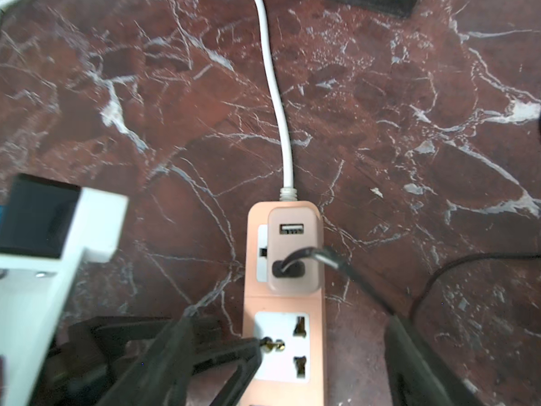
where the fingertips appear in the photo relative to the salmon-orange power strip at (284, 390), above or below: above
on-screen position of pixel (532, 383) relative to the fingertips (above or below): below
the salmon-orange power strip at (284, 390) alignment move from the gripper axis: left by 0.003 meters; down by 0.101 meters
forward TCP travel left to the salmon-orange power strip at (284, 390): 0.039 meters
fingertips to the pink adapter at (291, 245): 0.060 meters
